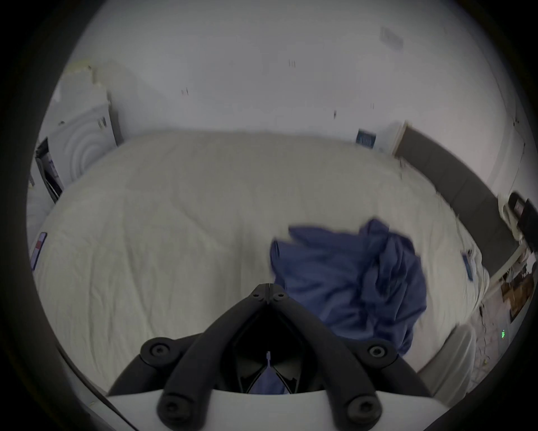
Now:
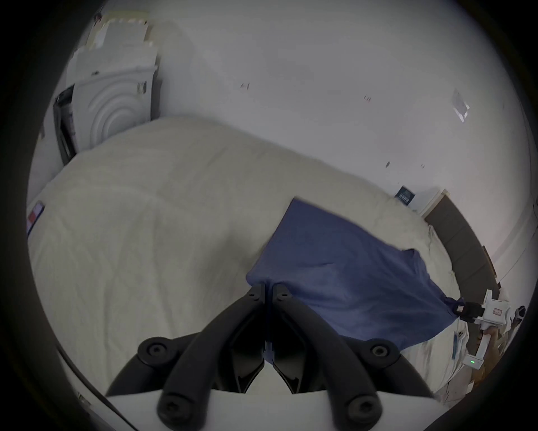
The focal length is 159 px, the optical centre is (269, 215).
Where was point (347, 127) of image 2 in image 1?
[282, 93]
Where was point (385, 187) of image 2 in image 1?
[342, 135]
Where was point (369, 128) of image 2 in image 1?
[304, 87]
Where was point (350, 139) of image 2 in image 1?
[289, 103]
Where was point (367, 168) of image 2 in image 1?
[316, 123]
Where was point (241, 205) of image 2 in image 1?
[186, 175]
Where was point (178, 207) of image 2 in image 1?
[141, 190]
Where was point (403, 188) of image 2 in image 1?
[360, 132]
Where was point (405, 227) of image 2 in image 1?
[366, 162]
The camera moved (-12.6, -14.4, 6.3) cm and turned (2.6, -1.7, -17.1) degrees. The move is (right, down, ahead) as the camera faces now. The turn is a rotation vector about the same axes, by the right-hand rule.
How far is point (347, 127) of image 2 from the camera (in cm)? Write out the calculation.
In image 1: (282, 93)
Lens distortion: too large to triangulate
Depth by eye ≈ 73.5 cm
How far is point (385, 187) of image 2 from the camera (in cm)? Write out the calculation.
In image 1: (342, 135)
Lens distortion: too large to triangulate
Depth by eye ≈ 90.7 cm
